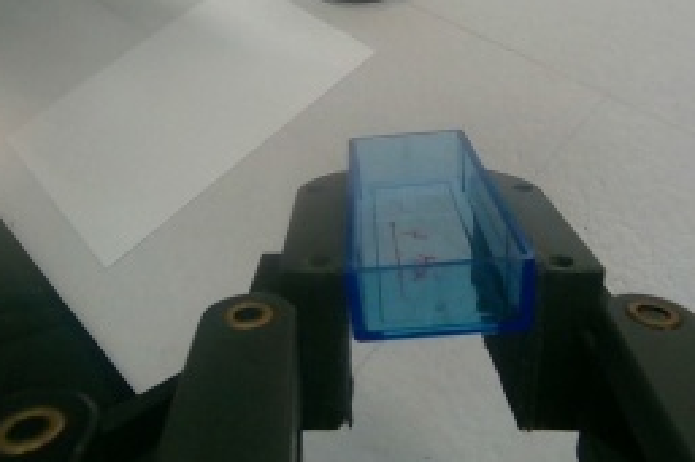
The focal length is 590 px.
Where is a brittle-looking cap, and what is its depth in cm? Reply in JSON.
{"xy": [436, 236], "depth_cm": 8.7}
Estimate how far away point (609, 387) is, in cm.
6.7
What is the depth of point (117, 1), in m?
0.326
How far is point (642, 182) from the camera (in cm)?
20.8
